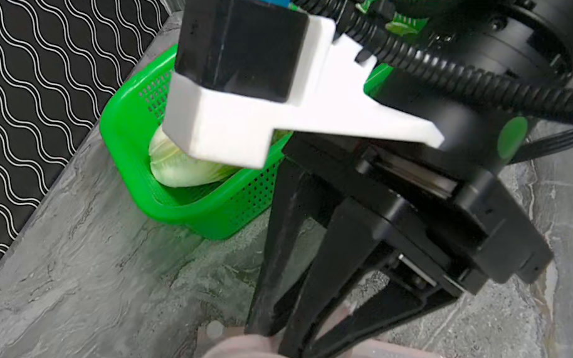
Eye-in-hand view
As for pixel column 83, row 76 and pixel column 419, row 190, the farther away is pixel column 83, row 76.
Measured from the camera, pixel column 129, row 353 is 15.9 in away.
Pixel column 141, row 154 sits 20.1 in from the camera.
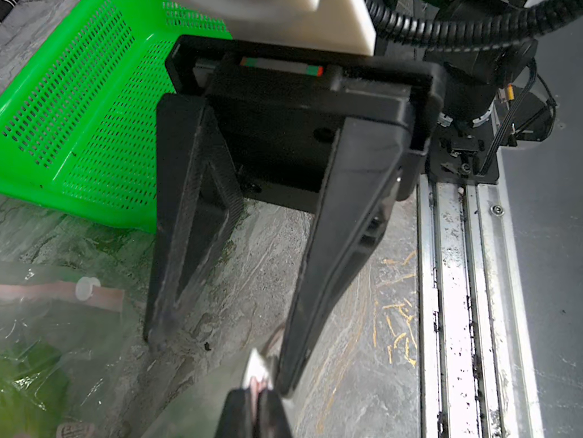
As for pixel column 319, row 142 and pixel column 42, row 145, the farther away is pixel column 42, row 145.
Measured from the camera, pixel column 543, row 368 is 13.6 in away.
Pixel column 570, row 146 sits 17.5 in from the camera.
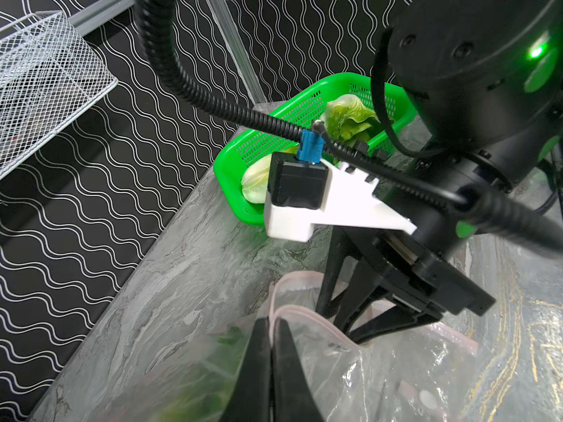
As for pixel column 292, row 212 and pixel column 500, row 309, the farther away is pixel column 500, row 309.
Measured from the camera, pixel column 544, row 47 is 3.7 in away.
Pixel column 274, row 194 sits 4.9 in from the camera.
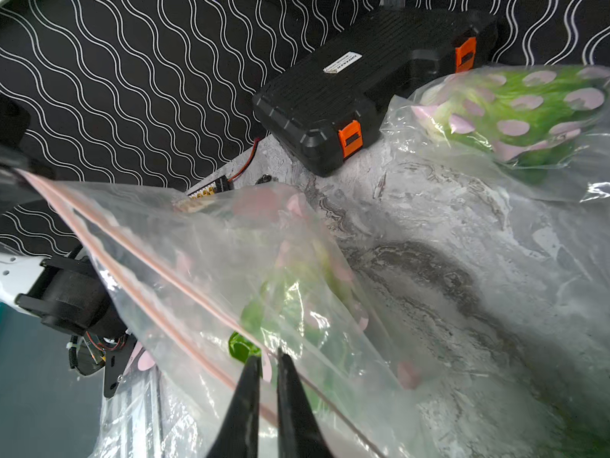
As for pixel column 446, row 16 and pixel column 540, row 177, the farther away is pixel column 446, row 16.
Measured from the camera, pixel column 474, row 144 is 10.7 in away.
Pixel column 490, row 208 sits 13.8 in from the camera.
